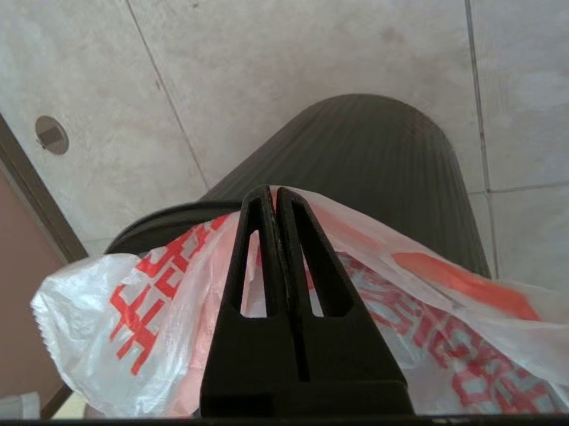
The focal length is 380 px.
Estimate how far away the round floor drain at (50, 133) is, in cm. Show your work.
Actual span ≈ 6.2 cm
Edge pixels: (37, 118), (65, 152)
Apparent span = √((65 - 37)² + (152 - 118)²) = 44 px
Depth = focal length · actual span / apparent span = 380 · 6.2 / 44 = 53.5 cm
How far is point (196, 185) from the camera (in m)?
0.50
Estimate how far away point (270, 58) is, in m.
0.38
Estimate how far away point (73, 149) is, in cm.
55.9
